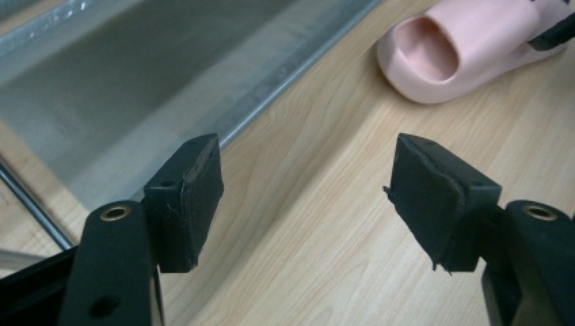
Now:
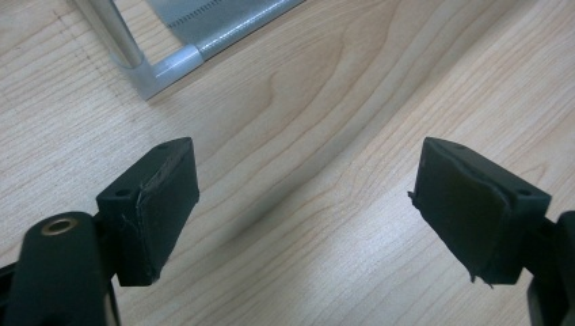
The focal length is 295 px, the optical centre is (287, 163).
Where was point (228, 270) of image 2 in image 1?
out of view
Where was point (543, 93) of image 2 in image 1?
[361, 206]
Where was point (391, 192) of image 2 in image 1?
[255, 306]
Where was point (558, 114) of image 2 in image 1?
[373, 219]
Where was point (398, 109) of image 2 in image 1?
[257, 244]
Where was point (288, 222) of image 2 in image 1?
out of view
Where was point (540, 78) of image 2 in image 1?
[359, 195]
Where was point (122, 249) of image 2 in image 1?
on the gripper
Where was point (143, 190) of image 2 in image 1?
on the gripper
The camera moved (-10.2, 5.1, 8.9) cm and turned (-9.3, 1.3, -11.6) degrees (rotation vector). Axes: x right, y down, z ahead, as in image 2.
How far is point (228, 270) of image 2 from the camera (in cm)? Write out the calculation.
Match in image 1: out of view, so can't triangulate
Depth by eye ≈ 13.3 cm
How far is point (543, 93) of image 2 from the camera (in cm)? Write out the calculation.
Match in image 1: (361, 206)
Lens distortion: small
Corrected for the turn = (361, 206) rotated by (9.3, -1.3, 11.6) degrees = (348, 171)
Parallax in x = 348 - 543 = -195 px
Pixels from centre = 348 - 287 = 61 px
Depth = (focal length · move right - pixels from centre · move ahead) / parallax = (295 · (-10.2) - 61 · 8.9) / (-195) = (-3009 - 542.9) / (-195) = -3551.9 / (-195) = 18.2 cm
